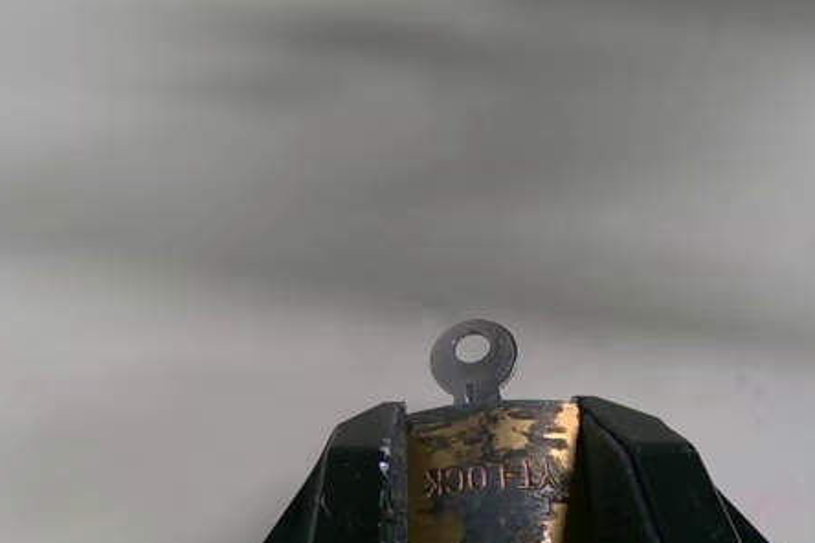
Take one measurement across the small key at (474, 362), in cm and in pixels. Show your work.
True span: about 1.2 cm
Endpoints: (430, 362), (514, 362)
Apparent span = 514 - 430 = 84 px
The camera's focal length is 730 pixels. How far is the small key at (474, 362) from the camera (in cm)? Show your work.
Depth = focal length * true span / apparent span = 730 * 1.2 / 84 = 10.4 cm
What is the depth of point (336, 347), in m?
0.121
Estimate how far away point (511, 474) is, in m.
0.085
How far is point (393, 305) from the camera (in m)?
0.126
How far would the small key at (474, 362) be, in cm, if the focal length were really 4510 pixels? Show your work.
Depth = focal length * true span / apparent span = 4510 * 1.2 / 84 = 64.4 cm
